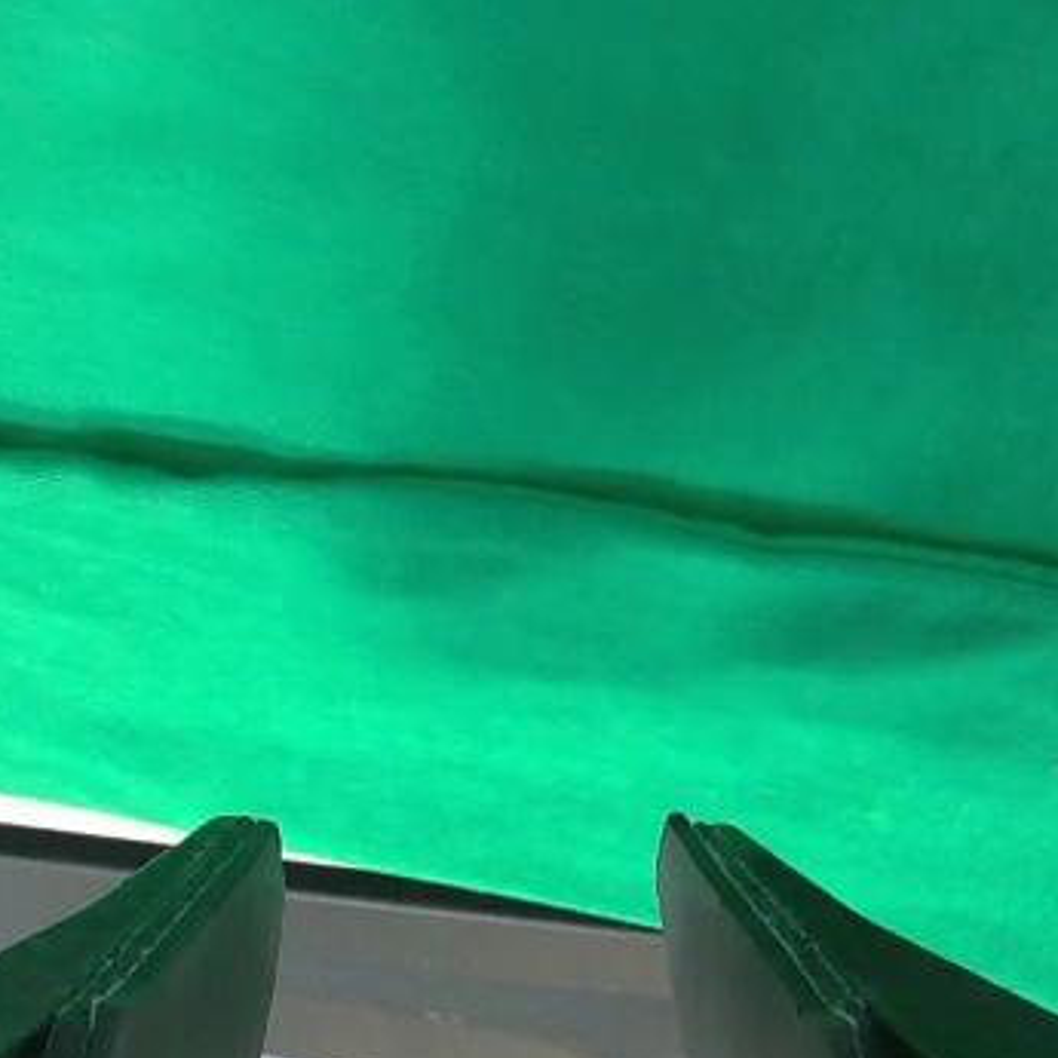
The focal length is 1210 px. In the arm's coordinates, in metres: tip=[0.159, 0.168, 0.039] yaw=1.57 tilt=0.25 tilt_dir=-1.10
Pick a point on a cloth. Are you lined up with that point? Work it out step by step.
Cloth: pixel (461, 412)
Going straight down, the gripper lands at: (505, 616)
Offset right in the picture ≈ -0.007 m
Offset up in the picture ≈ 0.037 m
Picture right, in the arm's axes = (cos(yaw), sin(yaw)) = (cos(1.57), sin(1.57)) = (0.001, 1.000)
Picture up, in the arm's axes = (-sin(yaw), cos(yaw)) = (-1.000, 0.001)
Move = offset right × picture right + offset up × picture up = -0.007 × (0.001, 1.000) + 0.037 × (-1.000, 0.001) = (-0.037, -0.007) m
New position = tip + move = (0.159, 0.168) + (-0.037, -0.007) = (0.122, 0.161) m
Distance to move = √((-0.037)² + (-0.007)²) = 0.038 m
Lined up (within 0.02 m)? 0.038 ≥ 0.02, so no
